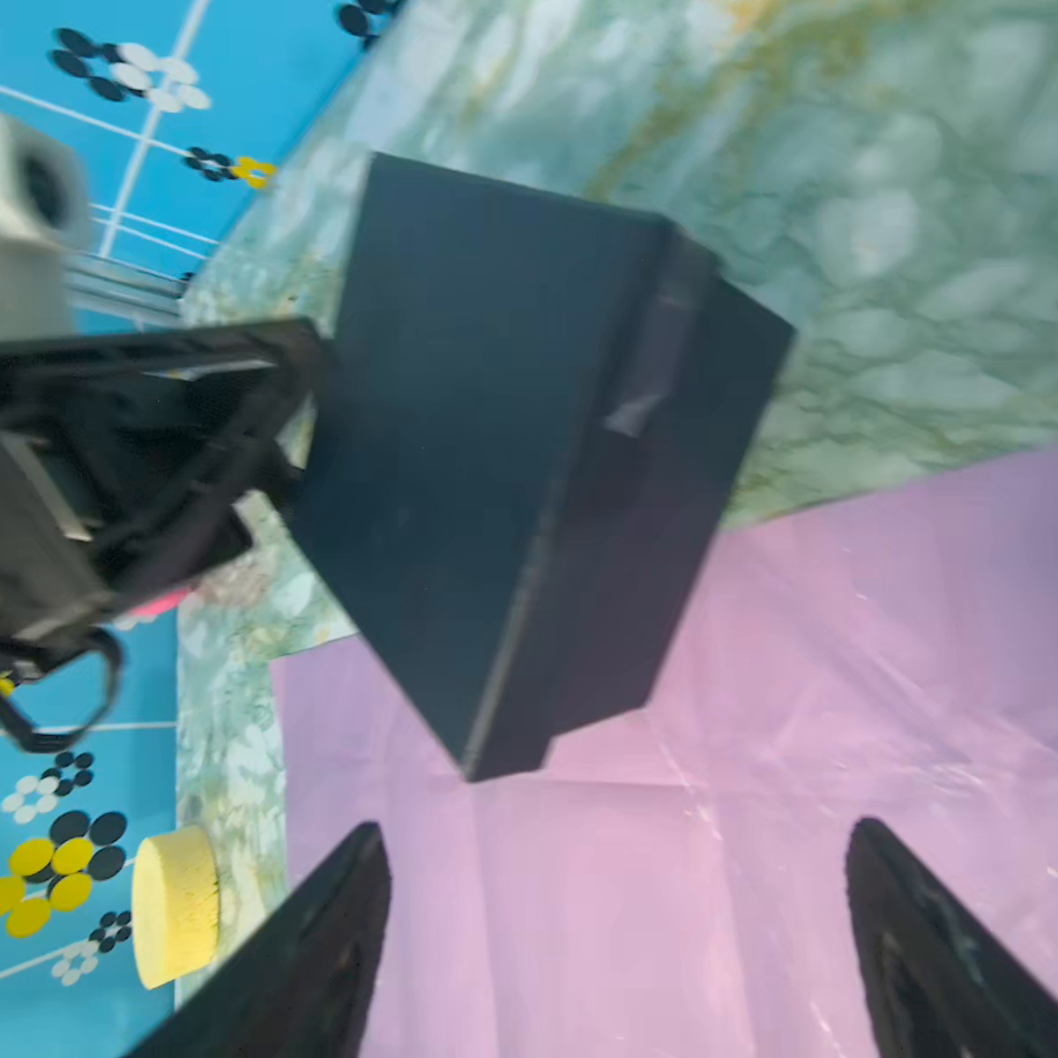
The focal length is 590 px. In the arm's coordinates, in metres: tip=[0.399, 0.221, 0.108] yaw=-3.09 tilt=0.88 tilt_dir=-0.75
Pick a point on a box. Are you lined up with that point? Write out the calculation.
Box: pixel (502, 439)
Going straight down, the gripper lands at: (816, 747)
Error right in the picture ≈ -0.045 m
Error up in the picture ≈ 0.074 m
Picture right, in the arm's axes = (cos(yaw), sin(yaw)) = (cos(-3.09), sin(-3.09)) = (-0.999, -0.052)
Picture up, in the arm's axes = (-sin(yaw), cos(yaw)) = (0.052, -0.999)
Move = error right × picture right + error up × picture up = -0.045 × (-0.999, -0.052) + 0.074 × (0.052, -0.999) = (0.049, -0.072) m
Goal = tip + move = (0.399, 0.221) + (0.049, -0.072) = (0.448, 0.149) m
Distance to move = √(0.049² + (-0.072)²) = 0.087 m
Lined up (within 0.02 m)? 0.087 ≥ 0.02, so no
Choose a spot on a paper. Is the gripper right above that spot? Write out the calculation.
Paper: pixel (914, 733)
Going straight down, the gripper lands at: (816, 747)
Error right in the picture ≈ 0.025 m
Error up in the picture ≈ 0.008 m
Picture right, in the arm's axes = (cos(yaw), sin(yaw)) = (cos(-3.09), sin(-3.09)) = (-0.999, -0.052)
Picture up, in the arm's axes = (-sin(yaw), cos(yaw)) = (0.052, -0.999)
Move = error right × picture right + error up × picture up = 0.025 × (-0.999, -0.052) + 0.008 × (0.052, -0.999) = (-0.025, -0.009) m
Goal = tip + move = (0.399, 0.221) + (-0.025, -0.009) = (0.374, 0.212) m
Distance to move = √((-0.025)² + (-0.009)²) = 0.027 m
Lined up (within 0.02 m)? 0.027 ≥ 0.02, so no
